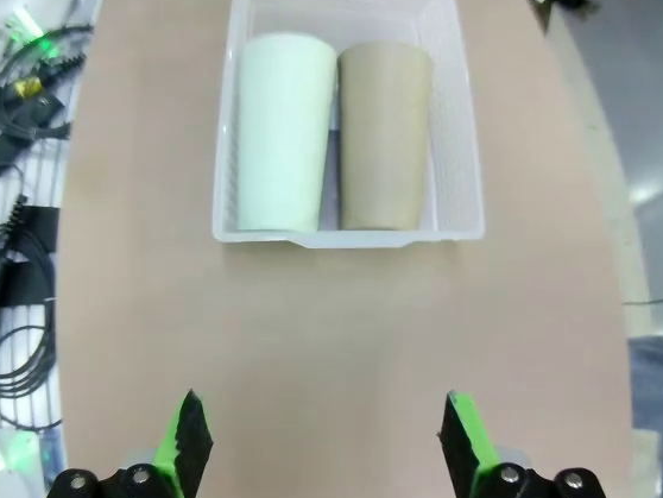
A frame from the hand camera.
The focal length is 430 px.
what is distance of the point at (42,321) to the camera
Give it in cm.
Around 47.2 centimetres.
camera distance: the point at (646,264) less than the point at (505,191)?
No.
Find which of the point at (248,402) and the point at (184,126) lies farther from the camera.
The point at (184,126).
What's the distance between the point at (505,191) and the point at (124,279) in cm?
Around 38.5 centimetres.
What's the distance to the point at (137,233) from the camera position in cm?
Around 37.3 centimetres.
How far away does the point at (124,279) sit from the point where this was shot in cm?
Around 36.1 centimetres.
